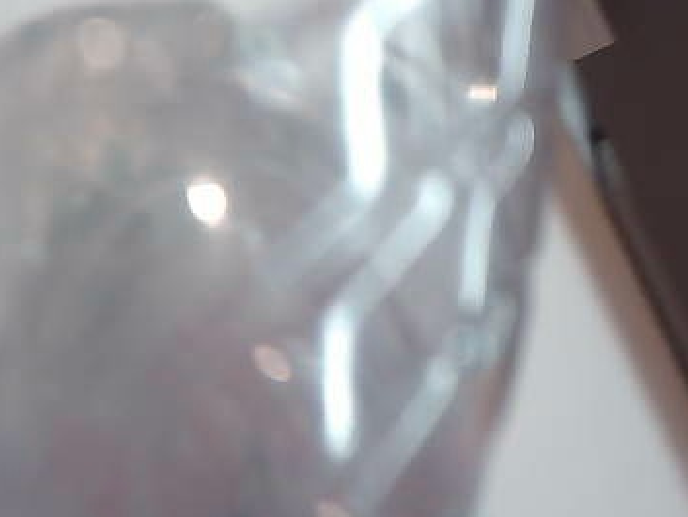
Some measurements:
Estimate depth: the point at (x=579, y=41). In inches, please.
Around 20.7 inches.

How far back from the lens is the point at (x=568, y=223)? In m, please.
Its depth is about 0.529 metres.

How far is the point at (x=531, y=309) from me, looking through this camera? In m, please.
Depth: 0.422 metres.

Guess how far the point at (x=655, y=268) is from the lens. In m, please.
I'd say 0.615 metres.

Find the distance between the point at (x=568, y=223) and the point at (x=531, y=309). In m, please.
It comes to 0.125 metres.

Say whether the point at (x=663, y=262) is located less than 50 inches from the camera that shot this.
Yep

